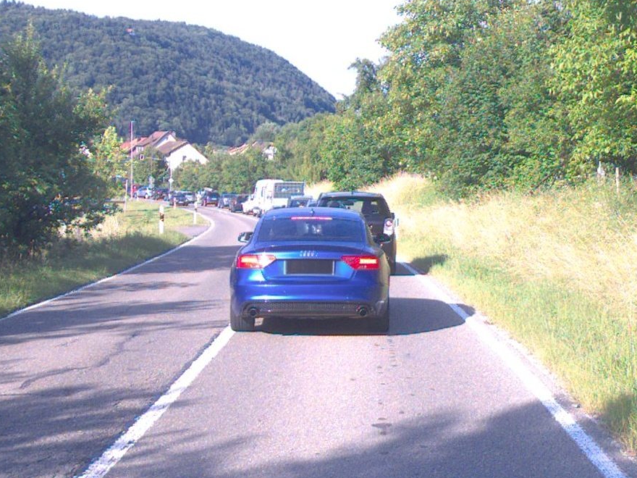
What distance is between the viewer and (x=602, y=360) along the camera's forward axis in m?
10.2

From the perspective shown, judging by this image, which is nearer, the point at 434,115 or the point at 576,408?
the point at 576,408

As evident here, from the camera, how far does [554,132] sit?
3326 cm

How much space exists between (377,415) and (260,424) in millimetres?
839

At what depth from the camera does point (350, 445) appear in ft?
24.4

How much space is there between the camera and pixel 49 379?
10159mm

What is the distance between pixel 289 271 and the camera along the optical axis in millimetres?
12727

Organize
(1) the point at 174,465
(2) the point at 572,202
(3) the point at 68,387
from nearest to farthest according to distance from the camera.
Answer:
(1) the point at 174,465 → (3) the point at 68,387 → (2) the point at 572,202

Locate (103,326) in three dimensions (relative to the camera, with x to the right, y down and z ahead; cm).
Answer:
(-250, 98, 1413)

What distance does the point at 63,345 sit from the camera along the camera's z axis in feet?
40.9

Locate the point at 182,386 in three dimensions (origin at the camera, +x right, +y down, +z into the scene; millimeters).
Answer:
(-1094, 1144, 9771)

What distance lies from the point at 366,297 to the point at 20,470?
6.18 metres

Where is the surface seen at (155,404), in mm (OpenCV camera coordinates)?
(-1211, 1178, 8999)

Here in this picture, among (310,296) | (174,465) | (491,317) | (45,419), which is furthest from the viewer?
(491,317)

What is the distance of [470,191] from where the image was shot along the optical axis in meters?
46.3

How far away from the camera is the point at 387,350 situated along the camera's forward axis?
39.8 feet

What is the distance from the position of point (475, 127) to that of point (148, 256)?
20.4 m

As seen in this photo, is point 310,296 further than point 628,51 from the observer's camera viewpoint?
No

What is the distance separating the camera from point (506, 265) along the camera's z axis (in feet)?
76.4

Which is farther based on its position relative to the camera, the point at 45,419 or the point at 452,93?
the point at 452,93

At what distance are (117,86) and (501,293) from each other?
568 inches

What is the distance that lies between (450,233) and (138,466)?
28670 mm

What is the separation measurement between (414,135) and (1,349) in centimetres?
4073
